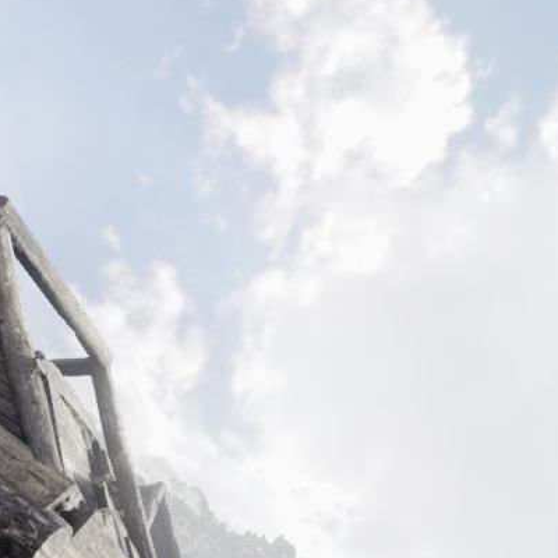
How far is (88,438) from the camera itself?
7.98 meters

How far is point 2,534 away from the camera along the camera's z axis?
5.04 metres

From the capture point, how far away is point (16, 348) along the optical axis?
22.0 feet

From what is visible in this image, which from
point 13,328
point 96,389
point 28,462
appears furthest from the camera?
point 96,389

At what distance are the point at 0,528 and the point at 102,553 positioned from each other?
1800 millimetres

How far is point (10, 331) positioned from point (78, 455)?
204 centimetres

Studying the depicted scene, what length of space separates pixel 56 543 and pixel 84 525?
561mm

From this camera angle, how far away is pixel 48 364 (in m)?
6.95

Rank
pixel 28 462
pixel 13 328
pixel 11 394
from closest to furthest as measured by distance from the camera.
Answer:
pixel 28 462, pixel 11 394, pixel 13 328

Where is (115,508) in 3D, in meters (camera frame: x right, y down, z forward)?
(-2.89, 4.18, 8.52)

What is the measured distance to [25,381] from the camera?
6396mm

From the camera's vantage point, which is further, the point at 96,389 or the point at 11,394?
the point at 96,389

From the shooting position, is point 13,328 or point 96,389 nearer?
point 13,328

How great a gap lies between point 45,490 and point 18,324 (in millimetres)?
2575

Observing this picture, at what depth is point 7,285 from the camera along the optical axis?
740 cm

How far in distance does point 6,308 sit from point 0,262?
96 centimetres

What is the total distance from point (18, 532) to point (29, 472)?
722 millimetres

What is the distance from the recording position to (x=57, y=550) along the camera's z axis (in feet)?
17.2

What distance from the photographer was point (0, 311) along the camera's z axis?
7081 millimetres

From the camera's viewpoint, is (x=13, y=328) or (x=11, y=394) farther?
(x=13, y=328)

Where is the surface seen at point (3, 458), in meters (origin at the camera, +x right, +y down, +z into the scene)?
(-3.19, 2.12, 5.71)

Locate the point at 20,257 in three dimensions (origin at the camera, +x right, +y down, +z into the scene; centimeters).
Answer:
(-474, -40, 902)

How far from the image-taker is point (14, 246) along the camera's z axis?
8.80 metres
